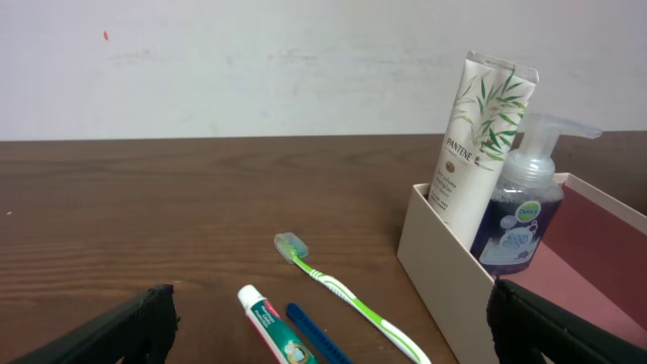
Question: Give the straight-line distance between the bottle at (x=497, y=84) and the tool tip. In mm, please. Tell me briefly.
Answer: The straight-line distance between the gripper tips and the bottle at (x=497, y=84) is 207 millimetres.

